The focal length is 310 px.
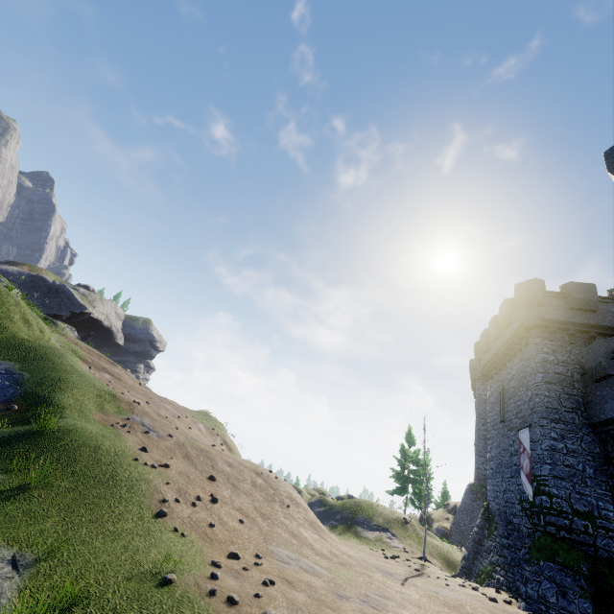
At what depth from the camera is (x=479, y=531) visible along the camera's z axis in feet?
72.7

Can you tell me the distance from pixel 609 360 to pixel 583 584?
9.92 m

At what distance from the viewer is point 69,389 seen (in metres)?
14.5

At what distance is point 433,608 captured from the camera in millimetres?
9570

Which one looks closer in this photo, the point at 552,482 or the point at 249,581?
the point at 249,581

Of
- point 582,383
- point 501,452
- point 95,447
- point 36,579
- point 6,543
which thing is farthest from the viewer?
point 501,452

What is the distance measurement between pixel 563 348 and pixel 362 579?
17.2 meters

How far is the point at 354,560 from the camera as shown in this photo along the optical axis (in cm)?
1229

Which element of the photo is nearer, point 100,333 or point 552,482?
point 552,482

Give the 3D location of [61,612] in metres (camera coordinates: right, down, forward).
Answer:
(-4.05, 5.04, 5.07)

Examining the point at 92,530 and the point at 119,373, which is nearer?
the point at 92,530

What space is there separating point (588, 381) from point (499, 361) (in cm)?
751

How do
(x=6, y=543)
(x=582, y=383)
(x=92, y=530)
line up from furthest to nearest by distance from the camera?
(x=582, y=383) → (x=92, y=530) → (x=6, y=543)

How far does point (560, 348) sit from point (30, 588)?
24128 millimetres

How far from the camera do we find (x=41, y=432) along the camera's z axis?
10289 mm

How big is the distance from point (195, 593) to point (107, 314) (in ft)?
237

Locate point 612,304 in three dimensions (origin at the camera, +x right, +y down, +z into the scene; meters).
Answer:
(18.63, -0.15, 18.72)

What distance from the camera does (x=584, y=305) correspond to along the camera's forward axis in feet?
61.3

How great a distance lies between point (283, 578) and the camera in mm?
8102

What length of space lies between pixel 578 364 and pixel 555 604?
1179 centimetres

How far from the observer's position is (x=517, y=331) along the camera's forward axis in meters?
20.9

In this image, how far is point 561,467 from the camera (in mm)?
15672

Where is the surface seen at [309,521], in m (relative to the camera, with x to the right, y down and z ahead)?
(0.11, 9.88, 14.15)
